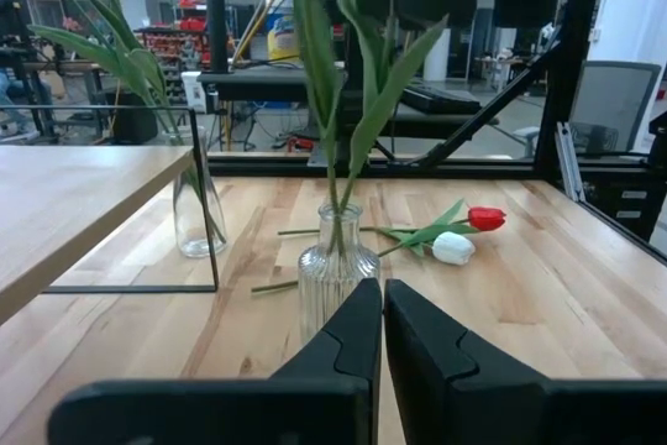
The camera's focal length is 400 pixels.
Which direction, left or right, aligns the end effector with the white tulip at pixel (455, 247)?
Right.
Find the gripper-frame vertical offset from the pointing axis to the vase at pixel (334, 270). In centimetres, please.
It's 6.0 centimetres down in the gripper's frame.
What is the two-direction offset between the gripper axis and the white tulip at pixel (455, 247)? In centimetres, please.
It's 10.6 centimetres right and 11.5 centimetres down.
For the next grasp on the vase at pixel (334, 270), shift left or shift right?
Left, no doubt.
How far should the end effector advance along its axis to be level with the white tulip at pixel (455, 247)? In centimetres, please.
Around 30.3 centimetres forward.
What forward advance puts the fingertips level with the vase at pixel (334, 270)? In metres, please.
Something like 0.138 metres.
